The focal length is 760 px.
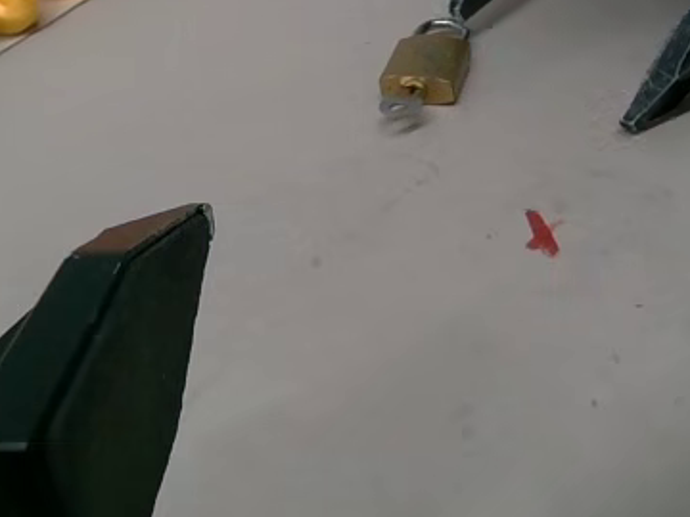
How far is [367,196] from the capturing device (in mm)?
203

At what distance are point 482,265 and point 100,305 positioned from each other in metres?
0.122

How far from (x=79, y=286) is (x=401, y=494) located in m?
0.090

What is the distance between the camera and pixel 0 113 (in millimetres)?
262

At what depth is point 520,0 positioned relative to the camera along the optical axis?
256mm

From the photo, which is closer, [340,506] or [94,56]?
[340,506]

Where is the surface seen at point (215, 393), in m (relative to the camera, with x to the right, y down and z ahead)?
(-0.028, 0.029, 0.168)

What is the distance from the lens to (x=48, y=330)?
7.0 cm

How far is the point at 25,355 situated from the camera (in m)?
0.068

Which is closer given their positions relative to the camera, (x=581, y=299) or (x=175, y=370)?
(x=175, y=370)

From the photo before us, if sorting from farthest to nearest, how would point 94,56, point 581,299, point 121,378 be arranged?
point 94,56 → point 581,299 → point 121,378

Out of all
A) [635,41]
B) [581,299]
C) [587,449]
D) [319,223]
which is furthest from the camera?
[635,41]

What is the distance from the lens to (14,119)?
10.18 inches

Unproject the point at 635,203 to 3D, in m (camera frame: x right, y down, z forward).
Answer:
(0.073, -0.014, 0.184)

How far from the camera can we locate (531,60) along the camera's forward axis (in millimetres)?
231

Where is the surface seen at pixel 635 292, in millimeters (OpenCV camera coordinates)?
(66, 8, 167)

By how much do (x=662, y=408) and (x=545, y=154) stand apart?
81mm

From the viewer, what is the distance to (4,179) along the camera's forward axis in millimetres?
234

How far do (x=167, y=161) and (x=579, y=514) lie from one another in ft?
0.497

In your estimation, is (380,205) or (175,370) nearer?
(175,370)

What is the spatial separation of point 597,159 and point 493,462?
9.2 centimetres

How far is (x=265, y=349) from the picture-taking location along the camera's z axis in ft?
0.570

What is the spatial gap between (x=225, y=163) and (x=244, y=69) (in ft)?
0.164
